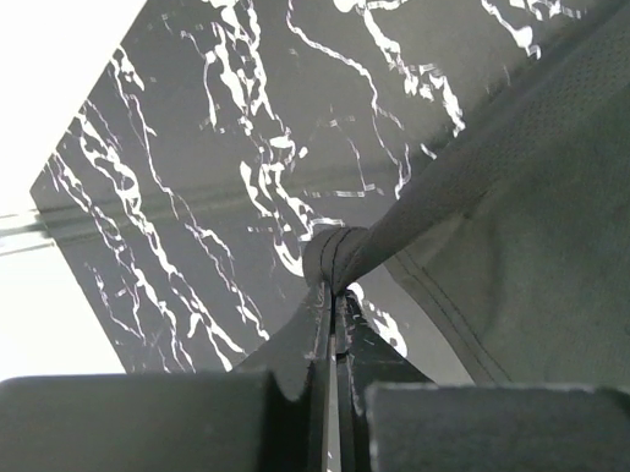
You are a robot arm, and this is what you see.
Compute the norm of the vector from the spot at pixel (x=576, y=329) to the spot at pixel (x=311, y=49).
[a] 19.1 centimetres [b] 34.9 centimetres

[a]

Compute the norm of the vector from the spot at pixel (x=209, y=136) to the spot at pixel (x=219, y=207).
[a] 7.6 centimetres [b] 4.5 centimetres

[b]

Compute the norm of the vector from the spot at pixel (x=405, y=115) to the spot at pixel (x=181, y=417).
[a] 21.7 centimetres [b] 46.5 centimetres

[a]

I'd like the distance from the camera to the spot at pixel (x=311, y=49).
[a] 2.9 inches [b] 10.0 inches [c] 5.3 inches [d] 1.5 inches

[b]

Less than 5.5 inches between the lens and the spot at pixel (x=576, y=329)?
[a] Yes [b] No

[b]

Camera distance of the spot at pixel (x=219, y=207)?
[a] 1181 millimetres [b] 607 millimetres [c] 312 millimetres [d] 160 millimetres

[c]

